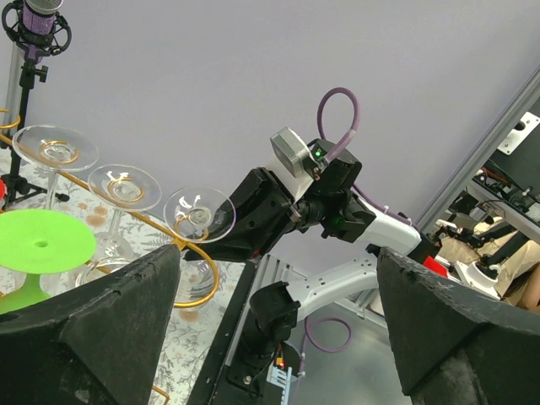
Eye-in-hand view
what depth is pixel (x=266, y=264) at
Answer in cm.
95.7 cm
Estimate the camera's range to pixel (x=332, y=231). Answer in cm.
50.8 cm
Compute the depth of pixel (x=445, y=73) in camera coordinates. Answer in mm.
740 mm
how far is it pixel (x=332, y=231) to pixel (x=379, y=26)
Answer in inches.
18.6 in
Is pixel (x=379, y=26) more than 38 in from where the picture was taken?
No
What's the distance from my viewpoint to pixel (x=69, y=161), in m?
0.366 m
